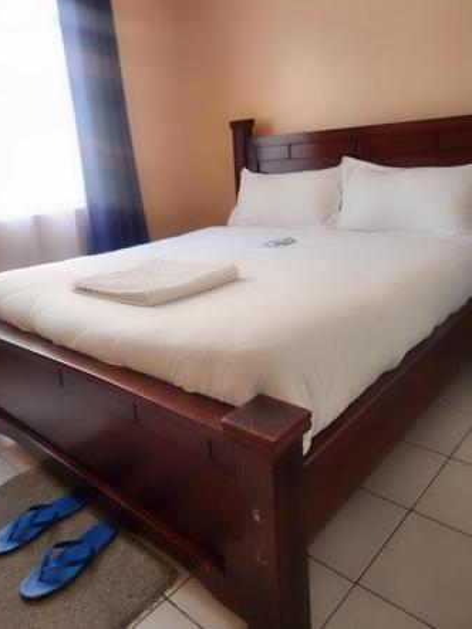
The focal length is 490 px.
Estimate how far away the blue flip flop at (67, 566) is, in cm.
128.0
